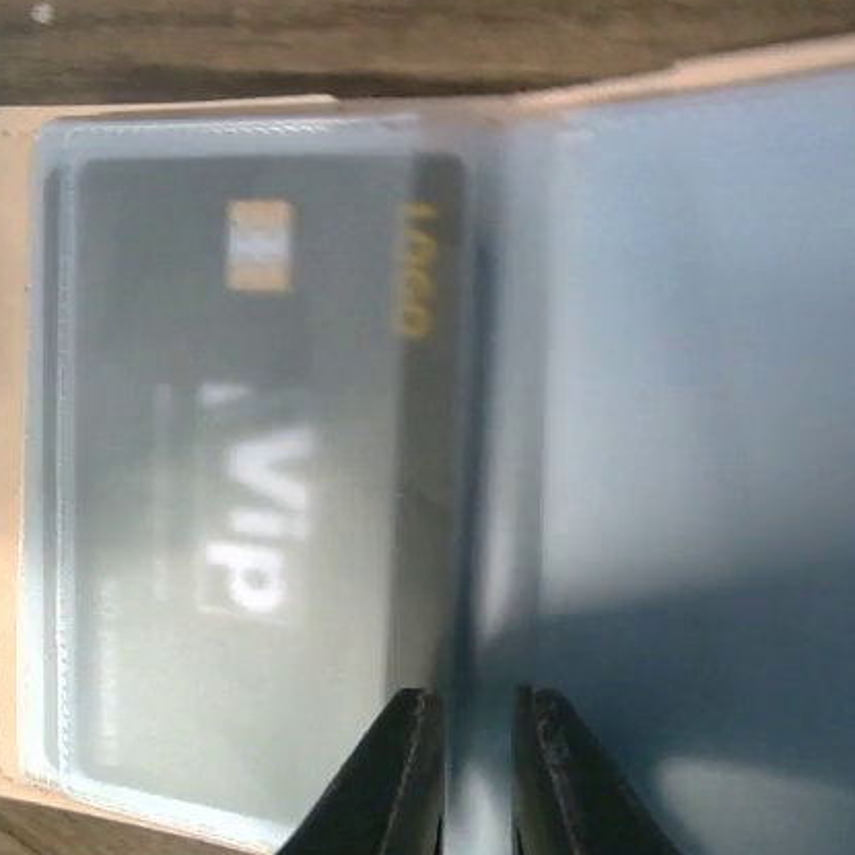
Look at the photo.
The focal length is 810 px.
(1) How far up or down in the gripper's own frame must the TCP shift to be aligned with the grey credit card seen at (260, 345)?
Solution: Go 3.9 centimeters up.
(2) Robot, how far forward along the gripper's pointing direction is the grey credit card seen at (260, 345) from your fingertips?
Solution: Around 3.1 centimeters to go.
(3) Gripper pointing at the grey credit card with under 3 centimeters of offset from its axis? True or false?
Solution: False
